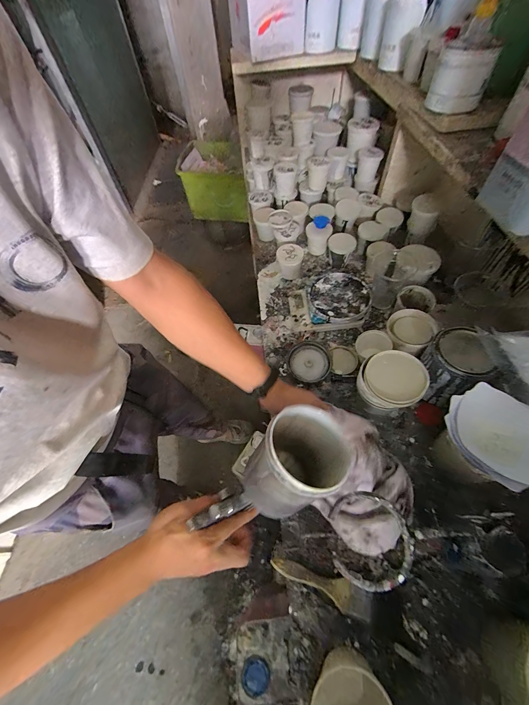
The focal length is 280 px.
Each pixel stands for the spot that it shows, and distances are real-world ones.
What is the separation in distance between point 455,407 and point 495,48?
68.4cm

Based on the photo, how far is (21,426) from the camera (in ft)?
0.764

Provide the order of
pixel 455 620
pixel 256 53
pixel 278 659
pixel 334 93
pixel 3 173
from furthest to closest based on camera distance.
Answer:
pixel 334 93
pixel 256 53
pixel 278 659
pixel 455 620
pixel 3 173

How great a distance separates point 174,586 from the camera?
0.987 meters

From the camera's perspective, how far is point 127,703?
0.853m

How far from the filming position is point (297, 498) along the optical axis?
275mm

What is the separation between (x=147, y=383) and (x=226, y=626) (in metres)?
0.911

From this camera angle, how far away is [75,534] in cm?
118.1

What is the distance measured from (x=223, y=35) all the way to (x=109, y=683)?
2.801 meters

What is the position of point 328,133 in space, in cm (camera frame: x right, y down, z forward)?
(19.8, -67.9, 86.2)

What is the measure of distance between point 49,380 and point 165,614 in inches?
44.12

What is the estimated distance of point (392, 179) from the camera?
839 millimetres

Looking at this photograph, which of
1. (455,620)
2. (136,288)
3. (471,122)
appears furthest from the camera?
(471,122)

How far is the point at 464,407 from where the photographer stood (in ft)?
1.456

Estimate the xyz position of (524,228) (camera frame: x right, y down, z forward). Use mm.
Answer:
(378, -180, 403)

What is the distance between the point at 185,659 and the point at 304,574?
2.747 feet

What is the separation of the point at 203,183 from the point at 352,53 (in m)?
0.891

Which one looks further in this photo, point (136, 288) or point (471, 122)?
point (471, 122)

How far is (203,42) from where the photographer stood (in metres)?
1.173

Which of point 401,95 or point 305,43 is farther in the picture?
point 305,43

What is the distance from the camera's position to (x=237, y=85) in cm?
96.8

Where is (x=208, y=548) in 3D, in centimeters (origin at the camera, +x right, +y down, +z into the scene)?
(-6.8, 23.6, 33.4)
